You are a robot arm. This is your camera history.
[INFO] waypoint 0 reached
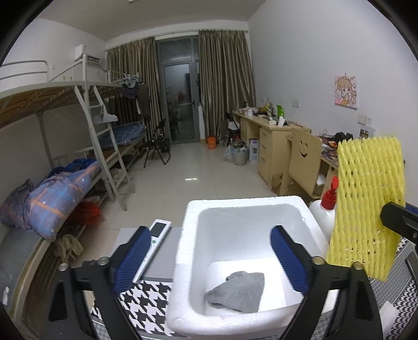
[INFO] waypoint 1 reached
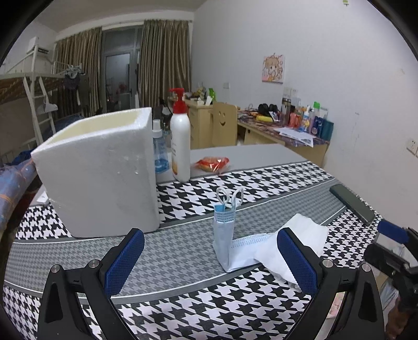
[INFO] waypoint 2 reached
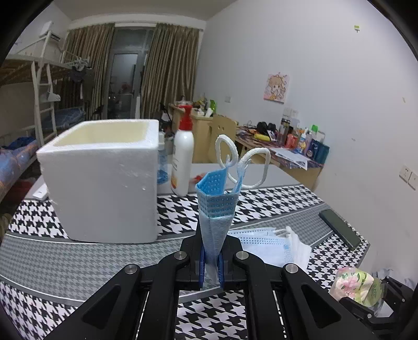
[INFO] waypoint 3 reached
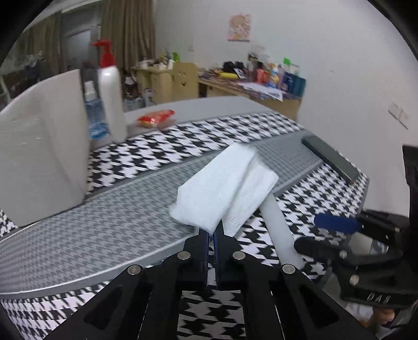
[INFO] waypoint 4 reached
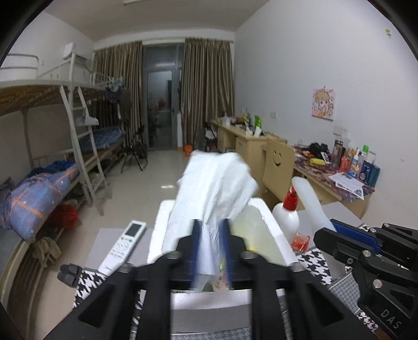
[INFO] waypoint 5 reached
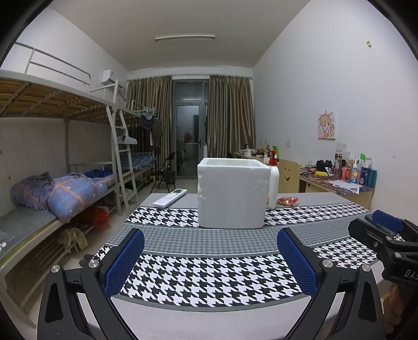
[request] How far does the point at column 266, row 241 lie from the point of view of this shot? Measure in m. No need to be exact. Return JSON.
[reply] {"estimate_m": 0.3}
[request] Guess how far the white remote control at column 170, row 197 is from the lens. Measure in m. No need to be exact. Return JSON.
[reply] {"estimate_m": 0.6}
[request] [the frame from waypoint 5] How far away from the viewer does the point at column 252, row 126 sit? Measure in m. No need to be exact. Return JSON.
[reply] {"estimate_m": 3.8}
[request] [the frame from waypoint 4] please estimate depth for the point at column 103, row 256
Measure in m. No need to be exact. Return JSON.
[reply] {"estimate_m": 0.3}
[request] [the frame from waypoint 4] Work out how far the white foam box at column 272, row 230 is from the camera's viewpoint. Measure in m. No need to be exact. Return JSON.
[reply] {"estimate_m": 0.2}
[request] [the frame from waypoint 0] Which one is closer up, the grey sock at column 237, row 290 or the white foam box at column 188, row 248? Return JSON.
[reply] {"estimate": "white foam box"}
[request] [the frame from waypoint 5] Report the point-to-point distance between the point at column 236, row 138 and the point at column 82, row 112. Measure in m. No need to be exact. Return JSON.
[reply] {"estimate_m": 3.3}
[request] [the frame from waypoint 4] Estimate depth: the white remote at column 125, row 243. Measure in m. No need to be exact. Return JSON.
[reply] {"estimate_m": 0.3}
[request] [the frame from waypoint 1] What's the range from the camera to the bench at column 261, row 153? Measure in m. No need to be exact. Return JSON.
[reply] {"estimate_m": 0.5}
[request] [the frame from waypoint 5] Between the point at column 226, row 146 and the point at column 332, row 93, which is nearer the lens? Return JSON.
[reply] {"estimate": "point at column 332, row 93"}
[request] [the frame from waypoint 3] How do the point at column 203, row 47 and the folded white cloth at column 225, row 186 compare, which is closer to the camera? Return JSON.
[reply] {"estimate": "folded white cloth at column 225, row 186"}
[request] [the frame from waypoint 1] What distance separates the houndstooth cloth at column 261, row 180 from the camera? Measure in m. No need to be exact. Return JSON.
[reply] {"estimate_m": 0.4}
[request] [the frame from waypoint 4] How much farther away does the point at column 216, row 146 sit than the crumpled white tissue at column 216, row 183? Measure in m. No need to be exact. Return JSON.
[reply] {"estimate_m": 2.9}
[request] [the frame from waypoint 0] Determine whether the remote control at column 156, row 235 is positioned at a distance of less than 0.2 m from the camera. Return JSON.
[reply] {"estimate": false}
